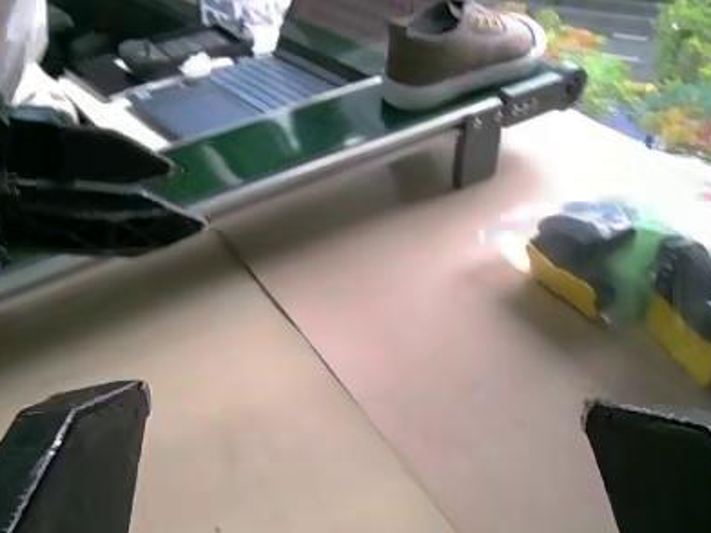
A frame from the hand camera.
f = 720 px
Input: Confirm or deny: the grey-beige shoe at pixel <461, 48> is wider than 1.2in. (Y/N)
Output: Y.
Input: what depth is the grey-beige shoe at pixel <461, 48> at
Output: Approximately 54.7cm.
